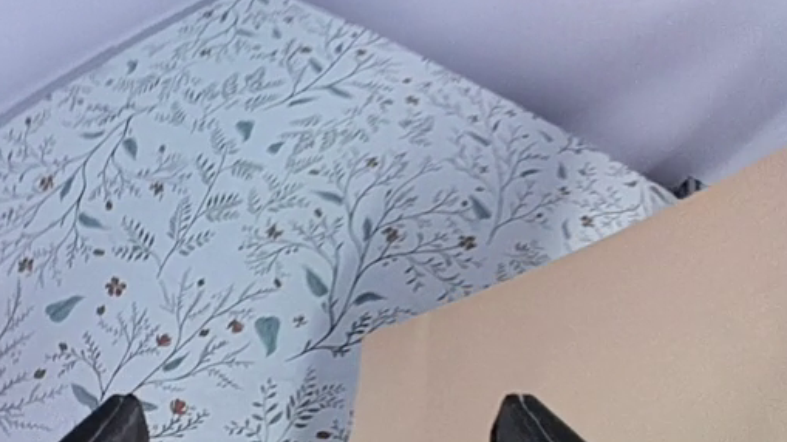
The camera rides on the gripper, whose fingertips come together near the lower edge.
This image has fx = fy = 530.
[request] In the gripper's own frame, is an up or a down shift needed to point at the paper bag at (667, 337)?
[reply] It's down.
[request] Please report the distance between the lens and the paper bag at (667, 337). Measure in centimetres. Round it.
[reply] Maybe 16 cm.
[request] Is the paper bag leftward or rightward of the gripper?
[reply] Right, as far as I can tell.
